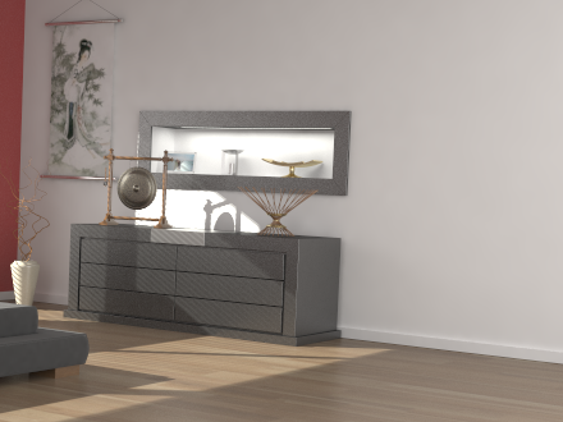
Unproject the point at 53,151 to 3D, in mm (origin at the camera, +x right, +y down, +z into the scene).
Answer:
(-1626, -422, 8069)

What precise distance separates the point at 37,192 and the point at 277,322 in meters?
2.56

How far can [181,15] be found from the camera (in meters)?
7.52

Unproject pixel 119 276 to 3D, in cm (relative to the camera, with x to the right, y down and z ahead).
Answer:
(-101, 41, 705)

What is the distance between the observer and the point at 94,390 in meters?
4.71

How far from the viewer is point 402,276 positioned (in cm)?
667

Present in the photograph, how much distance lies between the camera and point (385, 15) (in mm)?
6743

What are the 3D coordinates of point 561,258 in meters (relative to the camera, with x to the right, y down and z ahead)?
(1.52, 0.26, 6.18)

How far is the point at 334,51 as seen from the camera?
22.7 ft

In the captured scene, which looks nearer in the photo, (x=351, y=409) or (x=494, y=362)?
(x=351, y=409)

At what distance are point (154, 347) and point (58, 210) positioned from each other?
2.29m

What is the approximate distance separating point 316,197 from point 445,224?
867 millimetres

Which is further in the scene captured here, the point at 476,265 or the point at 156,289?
the point at 156,289

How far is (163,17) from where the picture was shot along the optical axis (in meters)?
7.59

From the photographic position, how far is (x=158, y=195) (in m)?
7.60

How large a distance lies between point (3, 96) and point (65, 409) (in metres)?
4.28

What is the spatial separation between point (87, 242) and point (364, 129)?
1894 mm

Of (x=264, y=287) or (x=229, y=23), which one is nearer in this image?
(x=264, y=287)

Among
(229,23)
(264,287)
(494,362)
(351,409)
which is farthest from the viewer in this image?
(229,23)

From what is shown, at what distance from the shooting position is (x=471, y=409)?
4.67 metres

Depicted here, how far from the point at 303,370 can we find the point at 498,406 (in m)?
1.10

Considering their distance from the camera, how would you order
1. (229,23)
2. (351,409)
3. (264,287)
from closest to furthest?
(351,409)
(264,287)
(229,23)

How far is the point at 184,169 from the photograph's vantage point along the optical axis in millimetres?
7627
